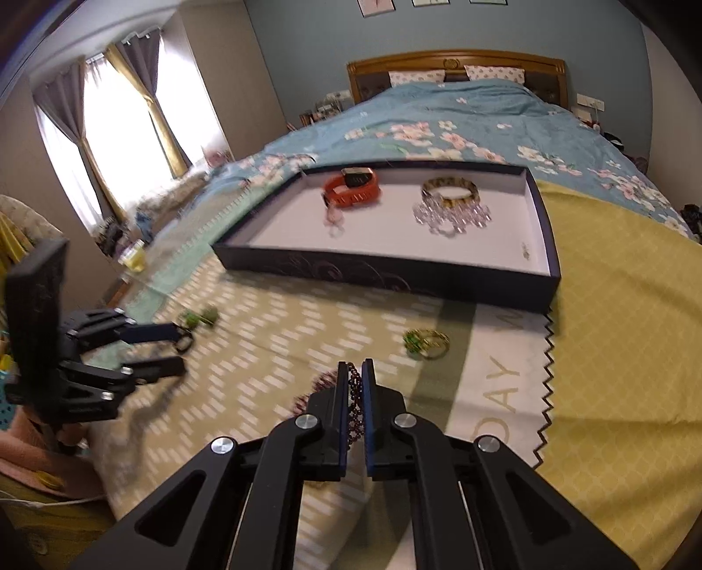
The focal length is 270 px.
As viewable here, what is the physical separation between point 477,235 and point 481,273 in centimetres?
8.2

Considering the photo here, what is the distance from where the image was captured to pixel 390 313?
0.566 ft

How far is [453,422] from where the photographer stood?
115 millimetres

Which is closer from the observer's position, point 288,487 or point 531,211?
point 288,487

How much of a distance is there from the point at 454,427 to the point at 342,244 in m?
0.177

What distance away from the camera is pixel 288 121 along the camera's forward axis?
243.4 centimetres

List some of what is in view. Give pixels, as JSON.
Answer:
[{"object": "yellow cover", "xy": [614, 306]}, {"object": "maroon beaded bracelet", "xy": [356, 404]}, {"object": "small green-and-gold ring", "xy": [426, 342]}]

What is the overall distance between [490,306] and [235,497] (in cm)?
16.5

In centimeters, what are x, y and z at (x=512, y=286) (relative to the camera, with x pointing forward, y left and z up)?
(13.7, -9.3, 1.0)

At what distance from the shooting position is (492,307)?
0.155 metres

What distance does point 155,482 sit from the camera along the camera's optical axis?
0.375ft

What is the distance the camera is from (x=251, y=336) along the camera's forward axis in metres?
0.189

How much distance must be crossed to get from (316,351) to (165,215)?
221.8 cm

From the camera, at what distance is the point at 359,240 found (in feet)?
0.773

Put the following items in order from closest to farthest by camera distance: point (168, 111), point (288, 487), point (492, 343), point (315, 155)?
point (288, 487) → point (492, 343) → point (315, 155) → point (168, 111)

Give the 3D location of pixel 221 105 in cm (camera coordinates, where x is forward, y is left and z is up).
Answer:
(174.4, 119.1, 180.9)

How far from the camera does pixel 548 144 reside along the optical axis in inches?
23.43

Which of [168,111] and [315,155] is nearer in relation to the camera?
[315,155]
